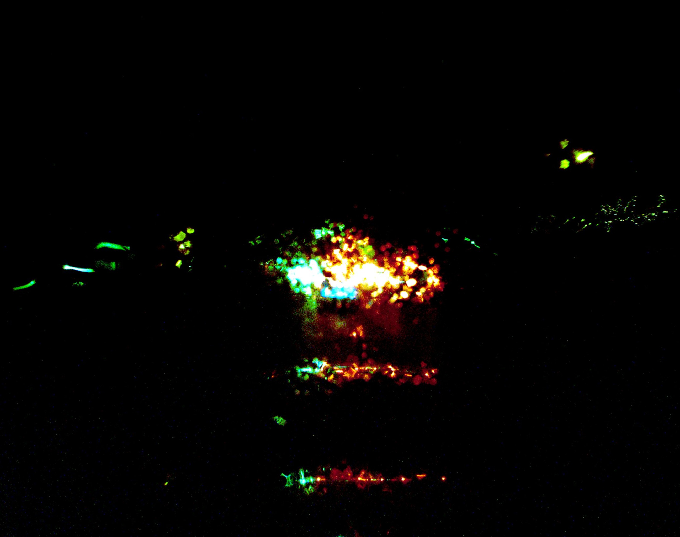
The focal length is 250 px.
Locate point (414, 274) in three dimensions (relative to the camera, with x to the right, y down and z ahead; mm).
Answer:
(2971, 319, 10812)

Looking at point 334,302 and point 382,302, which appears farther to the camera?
point 382,302

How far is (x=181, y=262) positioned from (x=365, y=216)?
116 feet

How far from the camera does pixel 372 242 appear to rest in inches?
2184

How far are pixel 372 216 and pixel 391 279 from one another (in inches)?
1788

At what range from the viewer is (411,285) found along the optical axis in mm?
10770

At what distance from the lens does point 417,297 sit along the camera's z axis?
35.2 feet

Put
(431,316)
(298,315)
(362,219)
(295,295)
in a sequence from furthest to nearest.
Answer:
(362,219) > (295,295) > (298,315) > (431,316)

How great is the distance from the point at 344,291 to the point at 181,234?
20764mm

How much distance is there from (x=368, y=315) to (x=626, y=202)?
64.8 ft

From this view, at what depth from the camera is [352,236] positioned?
55.6 meters

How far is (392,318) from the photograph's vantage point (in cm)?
744

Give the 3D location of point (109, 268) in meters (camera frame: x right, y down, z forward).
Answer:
(-30.96, 0.14, 33.48)

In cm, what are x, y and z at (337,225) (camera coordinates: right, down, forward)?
(-88, -471, 2922)

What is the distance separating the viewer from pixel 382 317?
25.3 ft

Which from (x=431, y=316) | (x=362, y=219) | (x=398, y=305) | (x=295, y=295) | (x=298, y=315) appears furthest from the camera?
(x=362, y=219)

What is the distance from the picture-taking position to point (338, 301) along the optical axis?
31.6 feet

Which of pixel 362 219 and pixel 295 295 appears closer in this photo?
pixel 295 295

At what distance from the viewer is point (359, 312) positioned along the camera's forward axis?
9494mm

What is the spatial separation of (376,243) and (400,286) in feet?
148

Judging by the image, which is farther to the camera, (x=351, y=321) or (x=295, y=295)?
(x=295, y=295)

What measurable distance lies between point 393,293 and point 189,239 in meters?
26.4

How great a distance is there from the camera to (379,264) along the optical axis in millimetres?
55406
